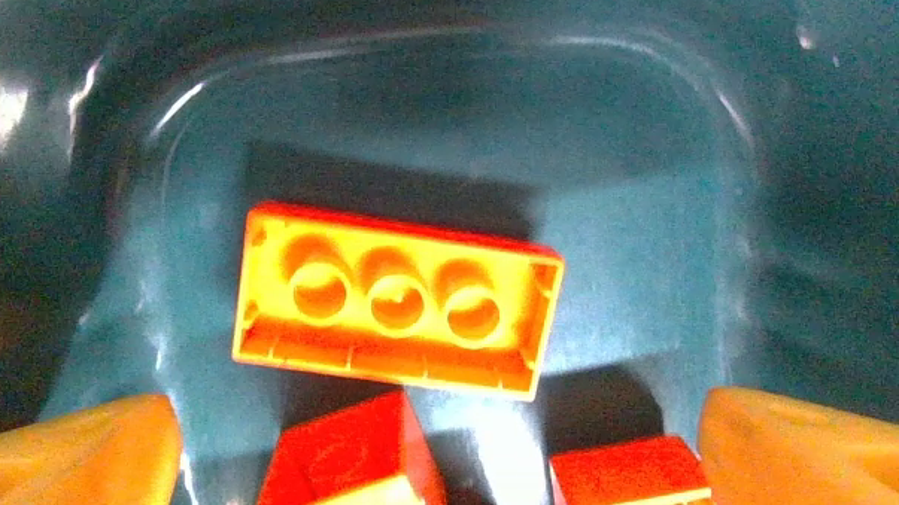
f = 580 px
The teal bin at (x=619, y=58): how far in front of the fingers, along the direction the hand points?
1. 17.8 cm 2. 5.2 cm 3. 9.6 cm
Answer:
2.
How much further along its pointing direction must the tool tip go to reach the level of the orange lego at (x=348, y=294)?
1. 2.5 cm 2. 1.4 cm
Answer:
1.
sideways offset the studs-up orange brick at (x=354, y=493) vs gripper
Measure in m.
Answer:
Left by 0.015 m.
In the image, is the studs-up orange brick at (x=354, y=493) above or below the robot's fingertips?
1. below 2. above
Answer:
1.
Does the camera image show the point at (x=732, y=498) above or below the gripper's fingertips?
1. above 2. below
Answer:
2.
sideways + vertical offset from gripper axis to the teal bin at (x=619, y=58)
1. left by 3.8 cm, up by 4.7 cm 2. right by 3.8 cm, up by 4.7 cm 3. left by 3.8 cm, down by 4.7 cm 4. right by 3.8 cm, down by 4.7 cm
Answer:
2.
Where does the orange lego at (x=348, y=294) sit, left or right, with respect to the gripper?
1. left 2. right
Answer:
1.
